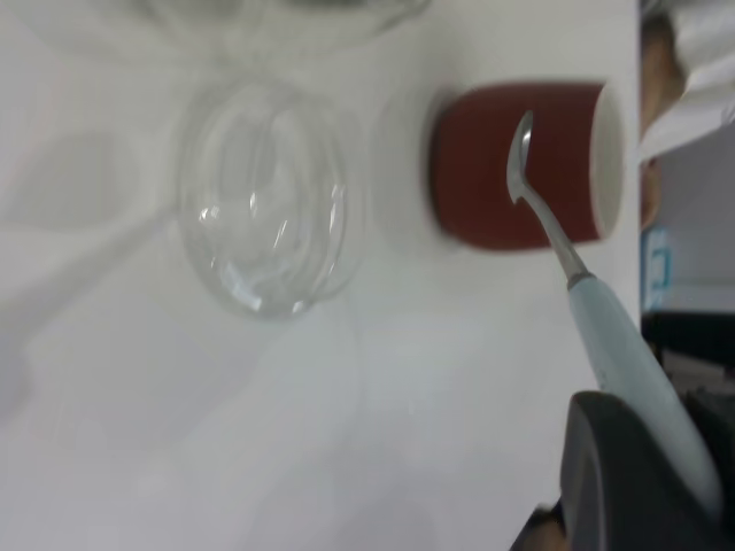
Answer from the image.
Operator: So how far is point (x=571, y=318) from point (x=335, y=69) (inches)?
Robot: 16.0 inches
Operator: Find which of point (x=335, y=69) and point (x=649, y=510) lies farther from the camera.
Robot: point (x=335, y=69)
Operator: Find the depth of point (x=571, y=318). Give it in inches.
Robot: 25.3 inches
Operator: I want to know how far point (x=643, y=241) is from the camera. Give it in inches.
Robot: 60.4 inches
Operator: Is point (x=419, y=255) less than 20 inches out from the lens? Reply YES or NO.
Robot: YES
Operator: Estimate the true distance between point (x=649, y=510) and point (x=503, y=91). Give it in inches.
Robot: 12.5 inches
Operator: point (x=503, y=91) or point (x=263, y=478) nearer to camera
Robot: point (x=263, y=478)
